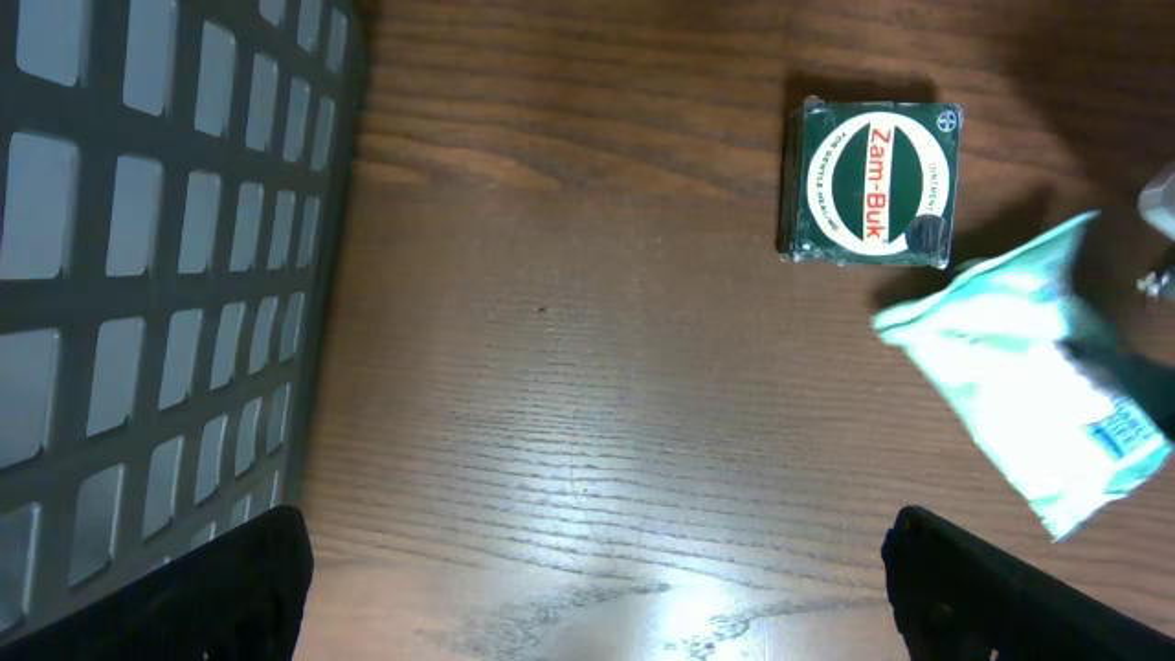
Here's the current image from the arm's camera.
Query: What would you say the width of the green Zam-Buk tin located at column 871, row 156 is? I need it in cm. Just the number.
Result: 6.5
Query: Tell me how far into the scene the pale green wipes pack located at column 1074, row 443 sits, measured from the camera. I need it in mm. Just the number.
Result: 238
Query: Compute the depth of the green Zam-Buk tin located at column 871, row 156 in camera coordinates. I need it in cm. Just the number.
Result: 23.3
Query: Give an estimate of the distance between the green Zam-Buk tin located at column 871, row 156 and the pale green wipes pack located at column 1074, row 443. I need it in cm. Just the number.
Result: 14.2
